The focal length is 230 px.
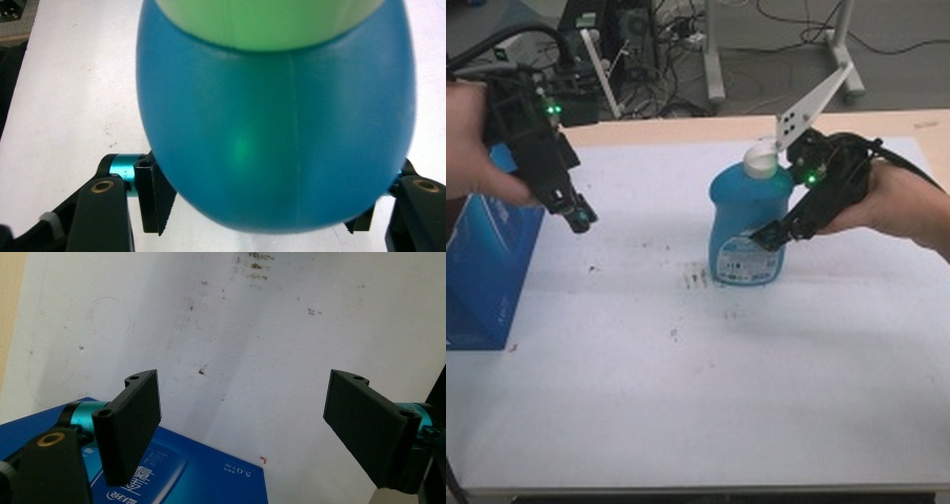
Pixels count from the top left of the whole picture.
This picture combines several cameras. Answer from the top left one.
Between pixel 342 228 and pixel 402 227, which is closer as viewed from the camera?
pixel 402 227

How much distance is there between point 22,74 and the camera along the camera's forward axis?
0.269m

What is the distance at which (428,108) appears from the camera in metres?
0.202

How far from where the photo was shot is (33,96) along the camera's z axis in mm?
255

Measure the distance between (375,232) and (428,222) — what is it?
139mm

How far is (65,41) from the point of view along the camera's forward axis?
28.4 centimetres

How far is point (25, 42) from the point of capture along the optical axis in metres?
0.326

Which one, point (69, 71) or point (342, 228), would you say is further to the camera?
point (69, 71)

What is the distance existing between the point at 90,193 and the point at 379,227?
195mm

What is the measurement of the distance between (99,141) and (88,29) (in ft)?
0.525

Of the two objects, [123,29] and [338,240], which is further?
[123,29]

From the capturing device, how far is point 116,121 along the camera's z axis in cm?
23.0

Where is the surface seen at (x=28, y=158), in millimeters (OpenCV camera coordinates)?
(-193, 32, 224)

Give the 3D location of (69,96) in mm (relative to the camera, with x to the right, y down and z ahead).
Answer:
(-169, -33, 249)

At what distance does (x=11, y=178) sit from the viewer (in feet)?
0.712

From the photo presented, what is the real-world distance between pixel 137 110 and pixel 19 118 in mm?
133

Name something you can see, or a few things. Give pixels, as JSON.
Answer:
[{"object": "bottle", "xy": [275, 130]}]

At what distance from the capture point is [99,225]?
0.181ft
